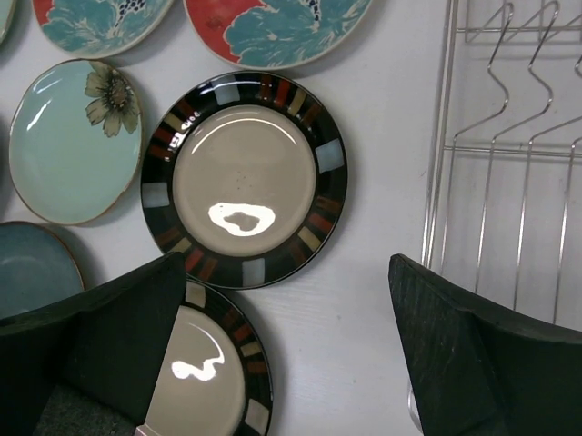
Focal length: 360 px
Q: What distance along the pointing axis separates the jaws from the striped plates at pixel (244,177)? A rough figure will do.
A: Close to 19 centimeters.
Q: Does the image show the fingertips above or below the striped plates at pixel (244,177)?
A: The fingertips appear below the striped plates at pixel (244,177) in the image.
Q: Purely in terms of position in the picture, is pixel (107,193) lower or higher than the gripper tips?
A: In the picture, pixel (107,193) appears higher than the gripper tips.
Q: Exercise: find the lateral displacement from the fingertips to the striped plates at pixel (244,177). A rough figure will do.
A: 5 centimeters to the left to line up with the striped plates at pixel (244,177).
